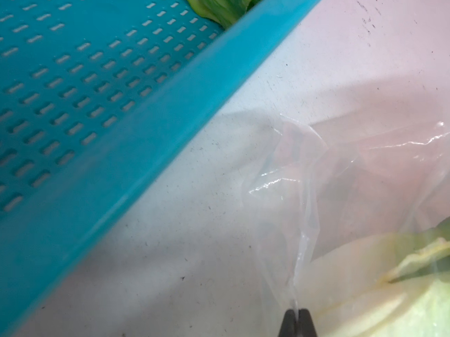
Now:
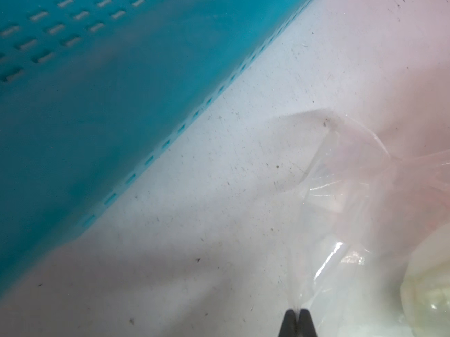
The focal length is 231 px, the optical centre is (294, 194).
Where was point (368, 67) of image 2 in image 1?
[339, 91]
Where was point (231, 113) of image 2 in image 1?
[211, 144]
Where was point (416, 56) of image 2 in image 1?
[386, 77]
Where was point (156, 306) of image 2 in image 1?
[145, 320]
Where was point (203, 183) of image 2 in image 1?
[186, 208]
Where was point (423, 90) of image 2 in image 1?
[393, 109]
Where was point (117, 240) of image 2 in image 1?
[110, 264]
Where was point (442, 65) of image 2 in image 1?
[412, 83]
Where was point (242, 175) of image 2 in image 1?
[222, 199]
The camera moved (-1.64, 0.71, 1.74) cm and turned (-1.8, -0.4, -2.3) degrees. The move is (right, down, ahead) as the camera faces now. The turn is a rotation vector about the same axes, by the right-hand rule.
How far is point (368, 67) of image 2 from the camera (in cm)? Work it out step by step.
In image 1: (339, 91)
Lens distortion: small, but non-square pixels can throw off triangulation
Depth by eye ≈ 21.0 cm
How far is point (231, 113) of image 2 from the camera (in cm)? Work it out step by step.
In image 1: (211, 144)
Lens distortion: small, but non-square pixels can throw off triangulation
Depth by eye ≈ 14.6 cm
